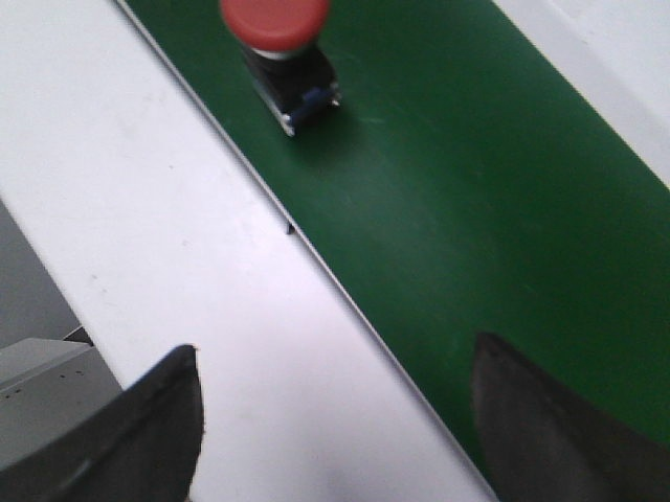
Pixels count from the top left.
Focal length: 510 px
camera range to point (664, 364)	23 cm
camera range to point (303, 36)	15 cm
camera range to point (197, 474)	29 cm
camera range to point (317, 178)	24 cm
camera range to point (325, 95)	21 cm
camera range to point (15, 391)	61 cm
